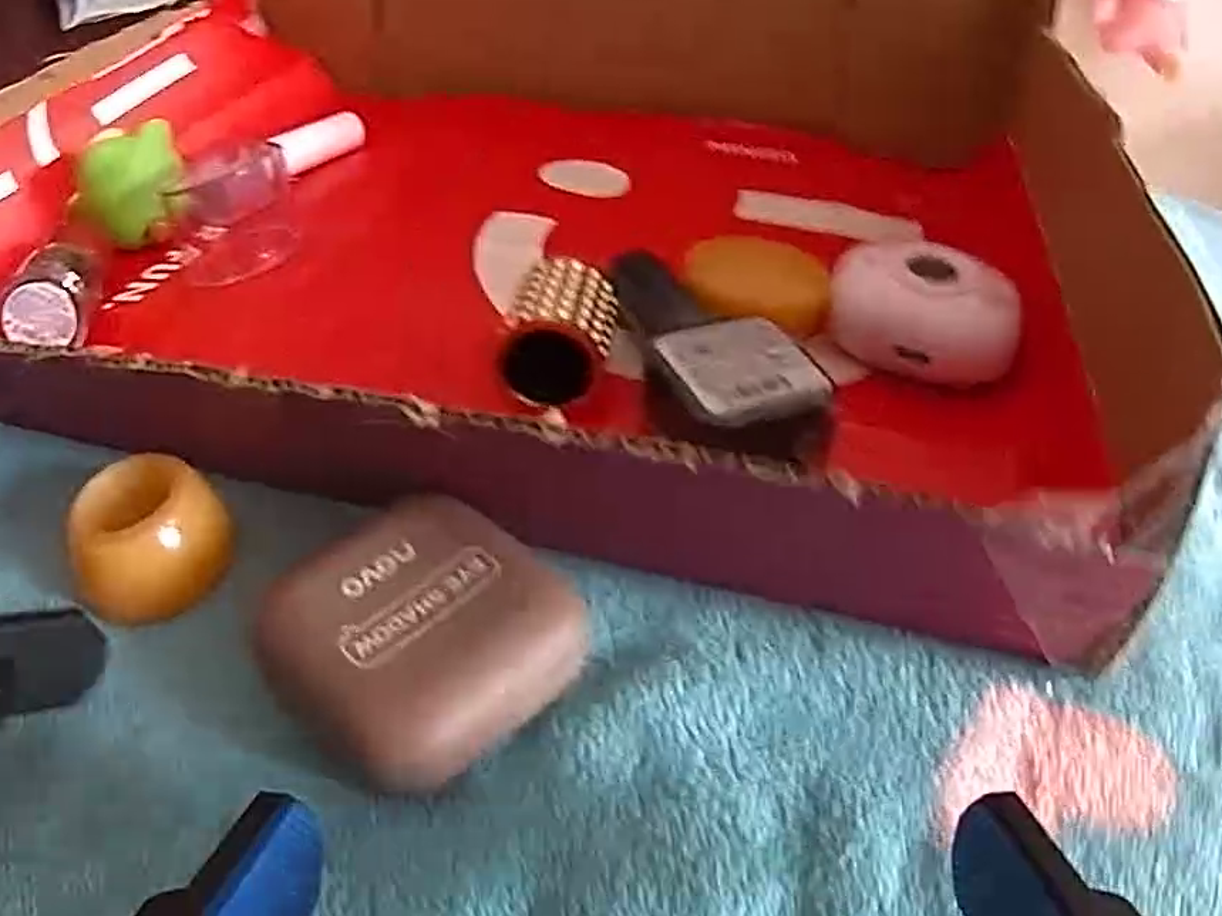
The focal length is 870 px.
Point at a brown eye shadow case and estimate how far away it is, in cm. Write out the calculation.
Position in the image: (418, 639)
Edge pixels: (306, 723), (531, 552)
Size in the image = √((531 − 306)² + (723 − 552)²) = 283 px
True size ≈ 4.7 cm
Distance = focal length × true size ÷ size in the image = 870 × 4.7 ÷ 283 = 14.4 cm
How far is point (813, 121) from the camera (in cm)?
32.2
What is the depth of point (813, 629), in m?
0.16
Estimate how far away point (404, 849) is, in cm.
12.6
